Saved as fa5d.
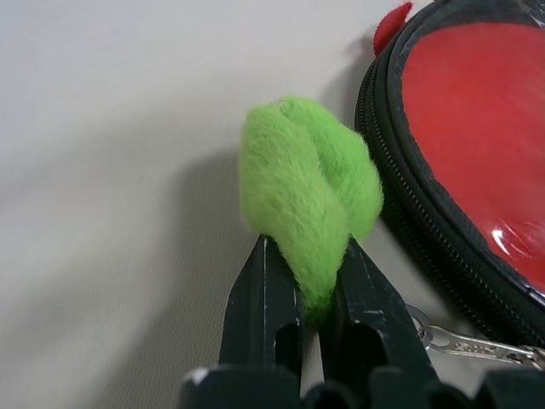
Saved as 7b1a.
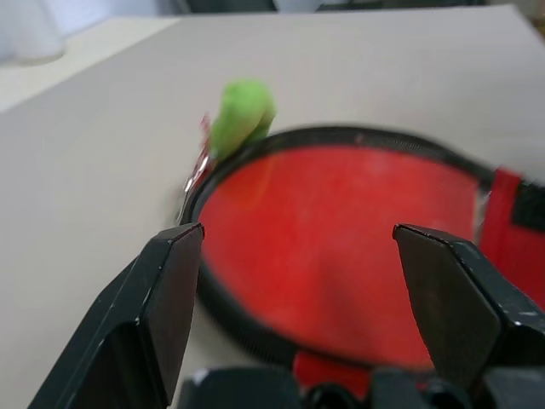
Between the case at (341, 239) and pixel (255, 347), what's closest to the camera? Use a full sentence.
Of the case at (341, 239) and pixel (255, 347), the shallower in depth is pixel (255, 347).
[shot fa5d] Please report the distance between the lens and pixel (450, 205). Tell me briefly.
The distance between the lens and pixel (450, 205) is 9.7 cm.
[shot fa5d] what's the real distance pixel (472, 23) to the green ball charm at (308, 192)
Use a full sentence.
As the crow flies, pixel (472, 23) to the green ball charm at (308, 192) is 14.7 cm.
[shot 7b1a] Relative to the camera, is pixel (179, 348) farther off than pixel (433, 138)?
No.
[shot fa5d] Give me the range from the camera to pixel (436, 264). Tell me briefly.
Pixel (436, 264) appears at a camera distance of 10.0 cm.
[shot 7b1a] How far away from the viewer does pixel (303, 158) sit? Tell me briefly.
The depth of pixel (303, 158) is 22.5 cm.
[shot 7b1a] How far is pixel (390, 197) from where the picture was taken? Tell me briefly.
Pixel (390, 197) has a depth from the camera of 19.6 cm.
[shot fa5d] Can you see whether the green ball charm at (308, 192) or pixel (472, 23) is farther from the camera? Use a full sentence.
Of the green ball charm at (308, 192) and pixel (472, 23), the more remote from the camera is pixel (472, 23).
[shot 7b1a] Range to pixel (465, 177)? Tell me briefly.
The camera's distance to pixel (465, 177) comes out to 19.4 cm.
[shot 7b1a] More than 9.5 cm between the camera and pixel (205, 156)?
Yes.
